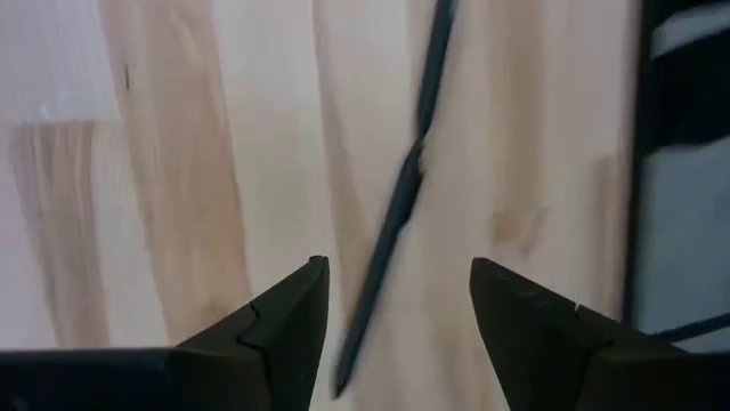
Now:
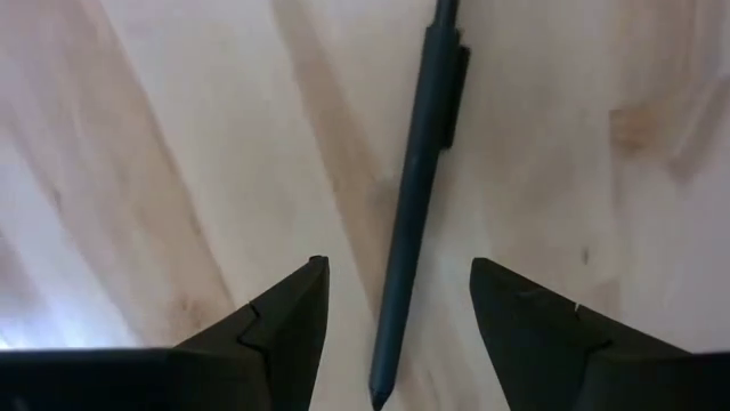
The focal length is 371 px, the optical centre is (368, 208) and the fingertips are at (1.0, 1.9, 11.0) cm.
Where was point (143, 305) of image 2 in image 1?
[183, 306]
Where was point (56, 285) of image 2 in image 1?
[123, 288]
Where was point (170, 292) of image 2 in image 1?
[206, 298]
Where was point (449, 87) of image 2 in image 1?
[412, 191]
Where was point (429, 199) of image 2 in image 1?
[392, 254]
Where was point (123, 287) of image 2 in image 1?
[174, 291]
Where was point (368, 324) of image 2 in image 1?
[342, 331]
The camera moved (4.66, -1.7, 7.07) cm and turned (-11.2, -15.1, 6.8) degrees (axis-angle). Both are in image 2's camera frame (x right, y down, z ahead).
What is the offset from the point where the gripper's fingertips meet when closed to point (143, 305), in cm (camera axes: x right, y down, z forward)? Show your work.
Same point in image 1: (183, 306)
Lens distortion: small
Corrected for the turn = (183, 306) rotated by (11.2, 15.1, -6.8) degrees = (304, 239)
Disparity in x = 304 - 143 = 161 px
Pixels from centre = 304 - 368 = -64 px
Depth = (focal length × move right - pixels from centre × move ahead) / disparity = (371 × 4.66 - (-64) × 7.07) / 161 = (1728.86 - (-452.48)) / 161 = 2181.34 / 161 = 13.5 cm
Right of the camera = (x - centre x) × depth / focal length = (143 - 368) × 13.5 / 371 = -8.2 cm
Down from the camera = (y - centre y) × depth / focal length = (305 - 208) × 13.5 / 371 = 3.5 cm
From the fingertips = (right, down, depth) - fingertips = (-8.2, 3.5, 13.5) - (1.0, 1.9, 11.0) = (-9.2, 1.6, 2.5) cm
Between the fingers? no
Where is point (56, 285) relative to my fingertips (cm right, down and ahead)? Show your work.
Same point in image 1: (123, 288)
Lens distortion: small
Corrected for the turn = (123, 288) rotated by (11.2, 15.1, -6.8) degrees = (254, 228)
Disparity in x = 254 - 56 = 198 px
Pixels from centre = 254 - 368 = -114 px
Depth = (focal length × move right - pixels from centre × move ahead) / disparity = (371 × 4.66 - (-114) × 7.07) / 198 = (1728.86 - (-805.98)) / 198 = 2534.84 / 198 = 12.8 cm
Right of the camera = (x - centre x) × depth / focal length = (56 - 368) × 12.8 / 371 = -10.8 cm
Down from the camera = (y - centre y) × depth / focal length = (285 - 208) × 12.8 / 371 = 2.7 cm
From the fingertips = (right, down, depth) - fingertips = (-10.8, 2.7, 12.8) - (1.0, 1.9, 11.0) = (-11.8, 0.8, 1.8) cm
Between the fingers? no
